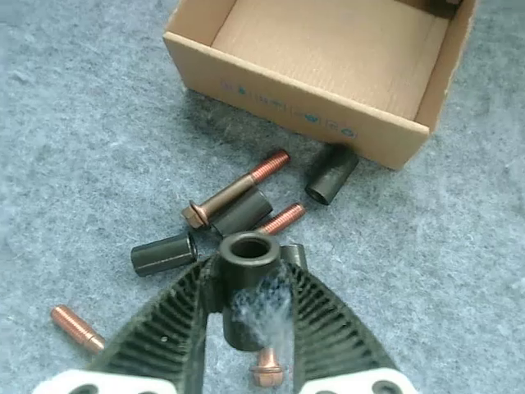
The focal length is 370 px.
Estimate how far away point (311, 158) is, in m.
0.237
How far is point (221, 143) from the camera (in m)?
0.242
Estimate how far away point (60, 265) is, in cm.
22.3
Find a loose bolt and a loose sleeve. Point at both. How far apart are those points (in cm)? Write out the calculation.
Loose bolt: at (234, 191), depth ≈ 22.3 cm
Loose sleeve: at (165, 254), depth ≈ 20.8 cm
Offset in the image plane ≈ 5.1 cm
Depth offset = 22.3 - 20.8 = 1.5 cm
Straight-line distance = √(offset in the image plane² + depth offset²) = √(5.1² + 1.5²) = 5.3 cm
